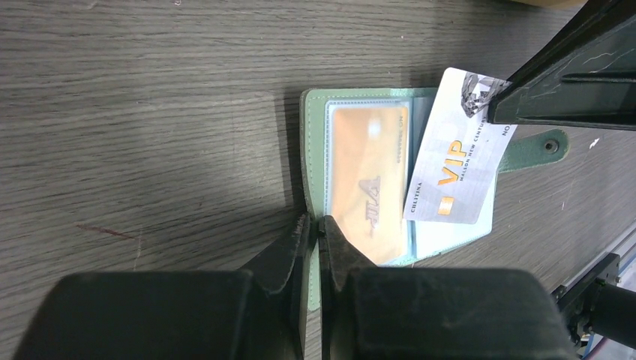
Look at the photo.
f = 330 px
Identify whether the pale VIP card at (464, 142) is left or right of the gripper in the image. The lateral correction needed for the pale VIP card at (464, 142) is to the right.
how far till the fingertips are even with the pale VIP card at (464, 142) The remaining forward travel before the fingers are even with the pale VIP card at (464, 142) is 4.8 centimetres.
